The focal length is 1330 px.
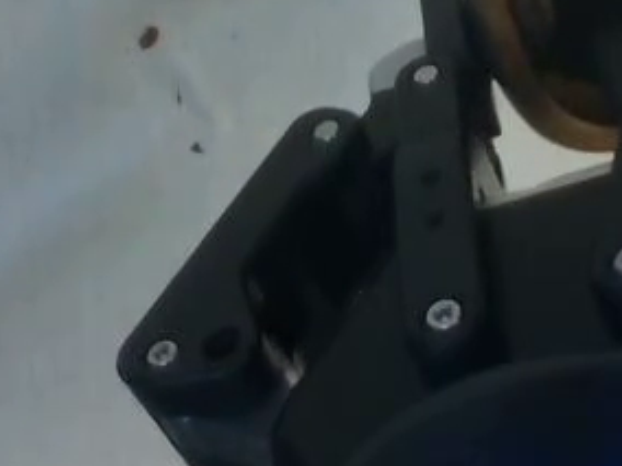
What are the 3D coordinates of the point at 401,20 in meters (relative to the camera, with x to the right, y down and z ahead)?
(0.027, -0.063, 0.389)

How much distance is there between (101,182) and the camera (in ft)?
1.389

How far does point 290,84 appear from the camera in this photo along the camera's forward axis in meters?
0.402

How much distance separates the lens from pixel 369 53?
0.396 meters

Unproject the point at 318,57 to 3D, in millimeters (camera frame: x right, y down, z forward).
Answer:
(2, -53, 397)

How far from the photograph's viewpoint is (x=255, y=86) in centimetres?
40.3

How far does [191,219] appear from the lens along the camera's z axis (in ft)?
1.420

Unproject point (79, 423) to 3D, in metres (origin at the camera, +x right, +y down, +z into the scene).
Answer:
(-0.084, 0.069, 0.488)

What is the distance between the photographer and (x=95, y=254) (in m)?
0.441

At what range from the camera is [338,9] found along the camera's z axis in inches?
15.24

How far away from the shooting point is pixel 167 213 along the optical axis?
0.431m

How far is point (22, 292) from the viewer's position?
1.477 feet
